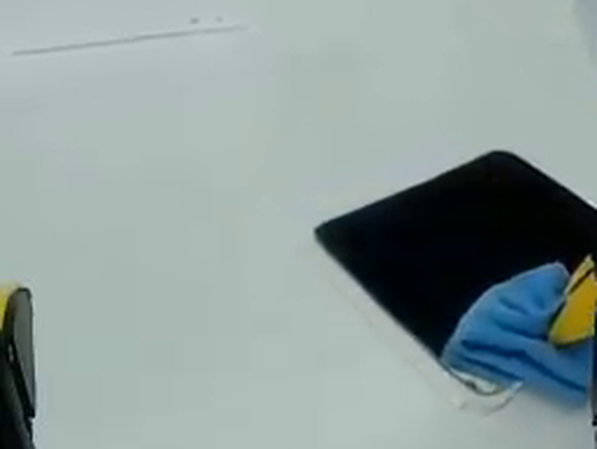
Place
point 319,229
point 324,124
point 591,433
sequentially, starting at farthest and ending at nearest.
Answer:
1. point 324,124
2. point 319,229
3. point 591,433

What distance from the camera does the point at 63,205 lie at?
346 millimetres

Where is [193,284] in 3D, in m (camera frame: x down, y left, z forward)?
(0.040, 0.066, 0.309)

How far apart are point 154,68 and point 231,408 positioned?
0.439 metres

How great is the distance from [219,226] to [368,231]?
0.358 feet

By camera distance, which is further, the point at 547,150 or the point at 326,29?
the point at 326,29

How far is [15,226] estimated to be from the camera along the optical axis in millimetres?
318

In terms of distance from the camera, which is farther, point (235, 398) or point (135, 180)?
point (135, 180)

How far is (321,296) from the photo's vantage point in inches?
12.39

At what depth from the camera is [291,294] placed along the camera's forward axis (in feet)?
1.026

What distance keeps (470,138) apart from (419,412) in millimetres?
345

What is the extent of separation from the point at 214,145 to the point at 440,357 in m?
0.272

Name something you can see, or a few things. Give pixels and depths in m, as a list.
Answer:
- round table [126,159]: 0.403 m

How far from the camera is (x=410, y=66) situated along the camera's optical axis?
65.4 cm

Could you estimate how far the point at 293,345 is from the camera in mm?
282

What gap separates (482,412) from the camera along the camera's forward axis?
251mm

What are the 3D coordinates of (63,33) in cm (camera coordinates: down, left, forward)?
(-24.5, 32.5, 58.1)

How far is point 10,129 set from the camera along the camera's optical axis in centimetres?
41.5
